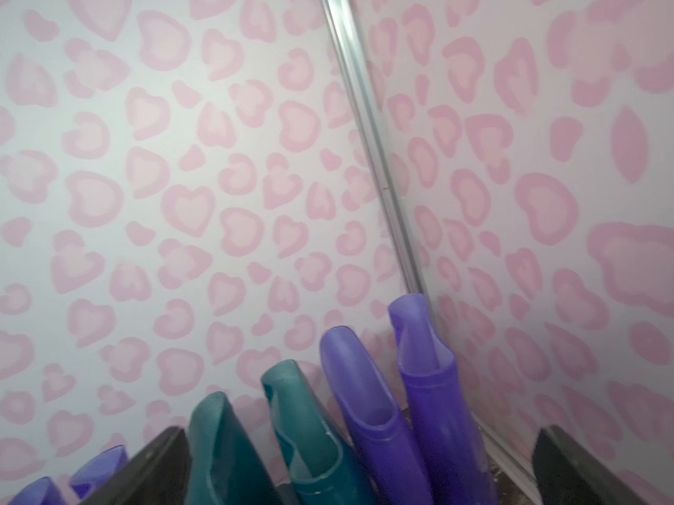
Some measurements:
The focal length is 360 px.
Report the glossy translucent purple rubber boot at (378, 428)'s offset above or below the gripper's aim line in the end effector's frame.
Go 158 millimetres down.

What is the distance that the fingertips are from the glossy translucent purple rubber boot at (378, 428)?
Estimated at 203 millimetres.

